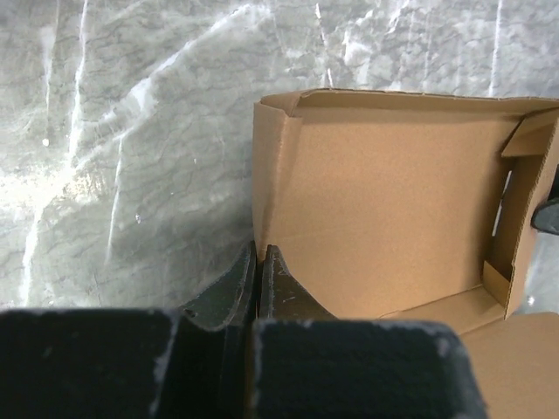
Question: Can you tell how far the surface at (61, 324) is from the camera? I need it in centimeters. Just the number.
Answer: 3.3

Question: Quick one: depth of the surface at (61, 341)? I need it in centimeters. Just the number.
Answer: 3.2

Question: Find the depth of the surface at (431, 239). I need it in centimeters. Just the number.
Answer: 21.3

Question: The surface at (49, 63) is how far from the surface at (61, 341)? I need it in centimeters. Just the number.
Answer: 16.2

